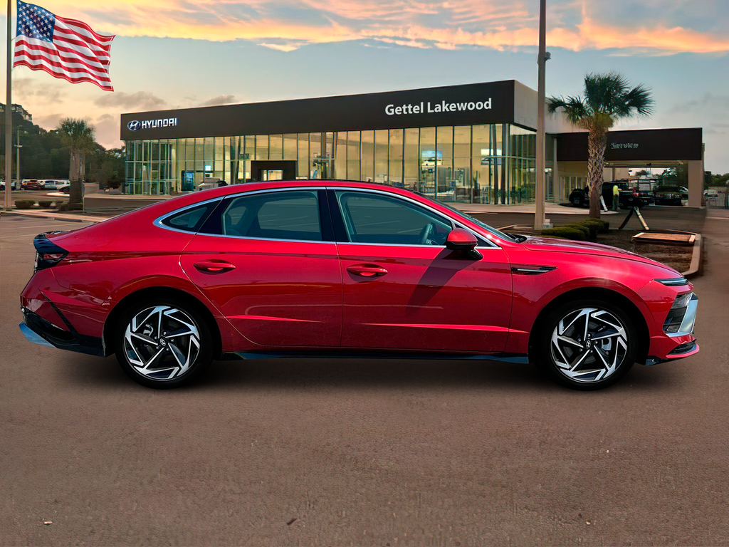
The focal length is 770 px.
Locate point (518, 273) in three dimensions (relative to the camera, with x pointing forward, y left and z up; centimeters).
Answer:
(565, -114, 0)

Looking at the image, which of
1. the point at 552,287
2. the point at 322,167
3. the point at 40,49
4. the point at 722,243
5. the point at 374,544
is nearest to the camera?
the point at 374,544

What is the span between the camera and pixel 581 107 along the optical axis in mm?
34250

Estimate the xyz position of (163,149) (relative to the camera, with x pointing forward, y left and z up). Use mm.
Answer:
(66125, 17340, 10650)

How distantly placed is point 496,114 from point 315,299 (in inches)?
1742

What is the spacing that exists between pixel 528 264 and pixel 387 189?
1.21 metres

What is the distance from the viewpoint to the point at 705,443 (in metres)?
4.66

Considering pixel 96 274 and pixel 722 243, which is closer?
pixel 96 274

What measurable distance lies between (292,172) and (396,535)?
54030mm

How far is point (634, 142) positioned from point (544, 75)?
36.9 metres

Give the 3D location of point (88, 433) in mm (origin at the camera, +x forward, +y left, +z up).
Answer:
(4797, 1725, -1000)

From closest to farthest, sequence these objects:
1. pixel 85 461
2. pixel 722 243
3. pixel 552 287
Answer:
pixel 85 461, pixel 552 287, pixel 722 243

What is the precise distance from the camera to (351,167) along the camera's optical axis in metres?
54.8

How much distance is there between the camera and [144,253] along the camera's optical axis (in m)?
5.79

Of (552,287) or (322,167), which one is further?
(322,167)

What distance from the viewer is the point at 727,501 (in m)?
3.75

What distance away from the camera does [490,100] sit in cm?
4784

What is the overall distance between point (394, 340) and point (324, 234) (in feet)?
3.12

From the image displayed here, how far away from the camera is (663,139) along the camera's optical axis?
2215 inches

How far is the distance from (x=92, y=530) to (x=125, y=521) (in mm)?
148

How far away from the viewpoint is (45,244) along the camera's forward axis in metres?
5.95

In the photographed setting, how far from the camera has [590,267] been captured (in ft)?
18.7
